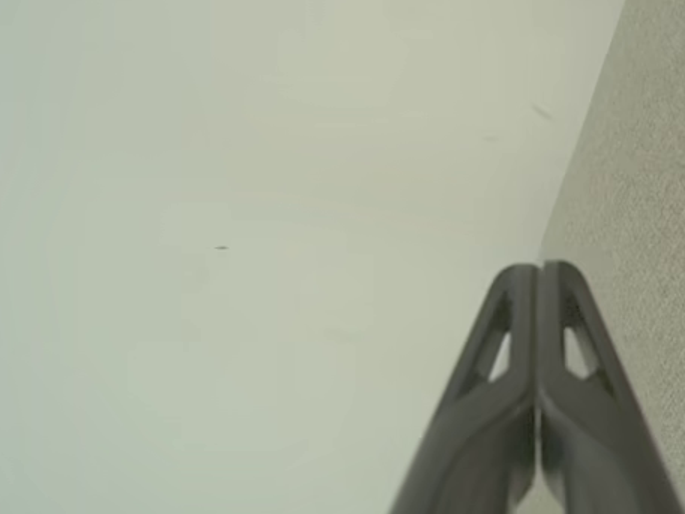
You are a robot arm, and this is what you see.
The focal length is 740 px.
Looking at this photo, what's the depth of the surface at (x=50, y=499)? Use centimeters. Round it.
The surface at (x=50, y=499) sits about 77 cm away.

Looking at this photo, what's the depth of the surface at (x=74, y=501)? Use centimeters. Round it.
The surface at (x=74, y=501) sits about 77 cm away.

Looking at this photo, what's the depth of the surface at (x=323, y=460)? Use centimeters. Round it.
The surface at (x=323, y=460) sits about 80 cm away.

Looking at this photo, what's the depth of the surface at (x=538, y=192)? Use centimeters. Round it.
The surface at (x=538, y=192) sits about 62 cm away.

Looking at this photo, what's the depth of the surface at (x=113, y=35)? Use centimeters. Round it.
The surface at (x=113, y=35) sits about 61 cm away.

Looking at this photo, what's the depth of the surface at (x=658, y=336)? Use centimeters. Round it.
The surface at (x=658, y=336) sits about 29 cm away.

